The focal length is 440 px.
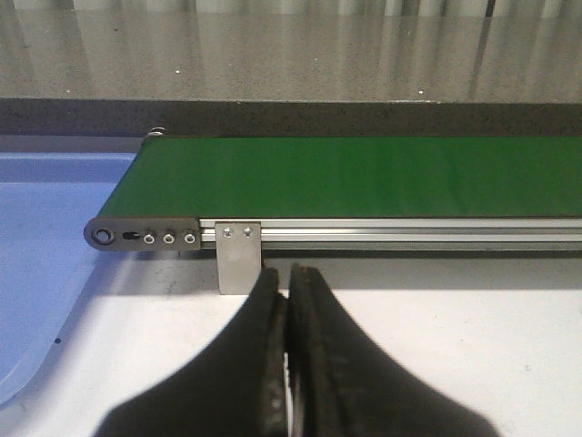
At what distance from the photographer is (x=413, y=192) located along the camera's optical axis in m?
0.362

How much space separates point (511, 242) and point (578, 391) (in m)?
0.108

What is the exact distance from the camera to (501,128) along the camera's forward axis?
506 millimetres

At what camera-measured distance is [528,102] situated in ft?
1.620

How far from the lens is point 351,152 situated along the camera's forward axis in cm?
42.7

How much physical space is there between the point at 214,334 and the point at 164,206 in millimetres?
102

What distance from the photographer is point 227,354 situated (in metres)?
0.073

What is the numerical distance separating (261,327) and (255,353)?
0.39 inches

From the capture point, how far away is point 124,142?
50.7 centimetres

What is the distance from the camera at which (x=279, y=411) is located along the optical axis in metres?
0.069

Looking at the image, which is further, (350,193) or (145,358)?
(350,193)

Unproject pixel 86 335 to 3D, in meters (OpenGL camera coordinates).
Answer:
(-0.146, -0.098, -0.320)

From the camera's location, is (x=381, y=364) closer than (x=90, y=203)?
Yes

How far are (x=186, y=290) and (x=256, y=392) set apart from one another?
31.5 cm

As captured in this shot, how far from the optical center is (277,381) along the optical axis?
2.99 inches

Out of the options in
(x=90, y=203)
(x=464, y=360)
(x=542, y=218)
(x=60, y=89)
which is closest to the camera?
(x=464, y=360)

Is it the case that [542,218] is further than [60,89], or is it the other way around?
[60,89]

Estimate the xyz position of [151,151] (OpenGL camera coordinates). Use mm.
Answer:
(-134, 44, -426)

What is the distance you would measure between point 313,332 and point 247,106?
42.8 centimetres

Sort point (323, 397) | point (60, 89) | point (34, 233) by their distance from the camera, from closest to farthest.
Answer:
point (323, 397), point (34, 233), point (60, 89)

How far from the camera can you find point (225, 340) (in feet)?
0.258

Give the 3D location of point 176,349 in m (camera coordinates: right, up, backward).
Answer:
(-0.080, -0.105, -0.312)

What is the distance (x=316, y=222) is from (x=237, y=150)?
0.139 m
